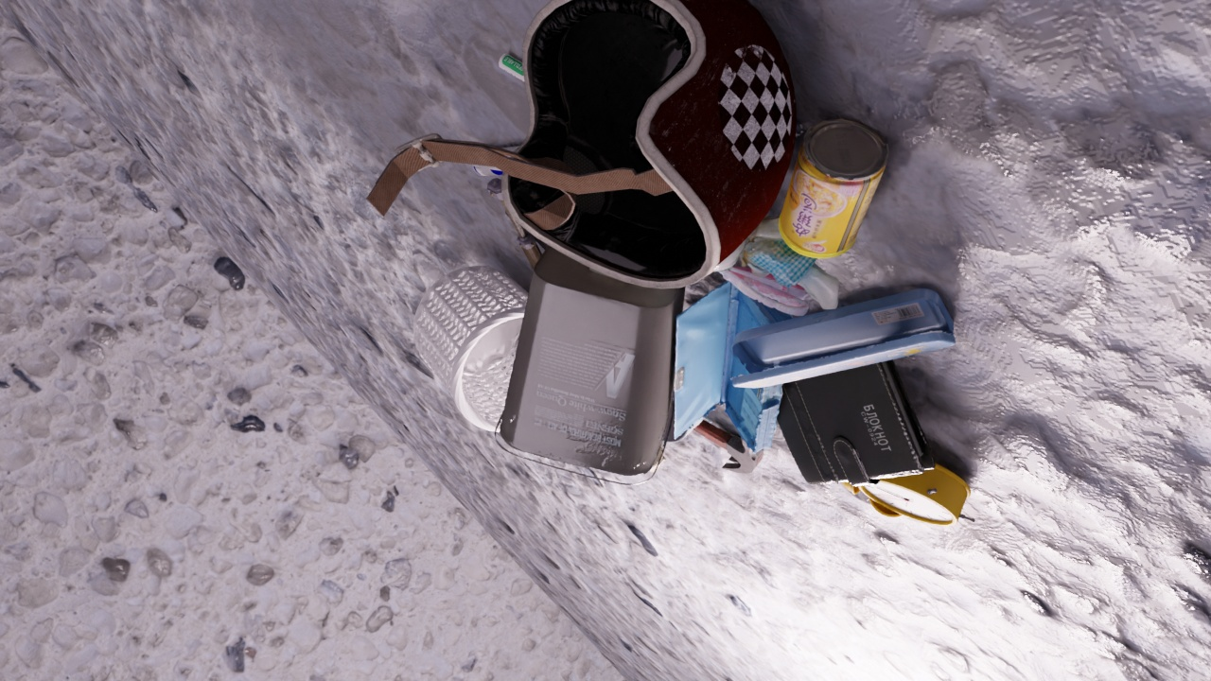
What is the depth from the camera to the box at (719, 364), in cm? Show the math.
Edges: (755, 301), (745, 445)
True size across the line of sight ≈ 16.0 cm
Apparent size = sqrt((755 - 745)^2 + (445 - 301)^2) = 144 px
Focal length ≈ 870 px
Depth = focal length * true size / apparent size = 870 * 16.0 / 144 = 96.7 cm
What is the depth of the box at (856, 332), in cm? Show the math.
Edges: (730, 379), (953, 329)
True size across the line of sight ≈ 21.3 cm
Apparent size = sqrt((953 - 730)^2 + (379 - 329)^2) = 229 px
Depth = focal length * true size / apparent size = 870 * 21.3 / 229 = 80.9 cm
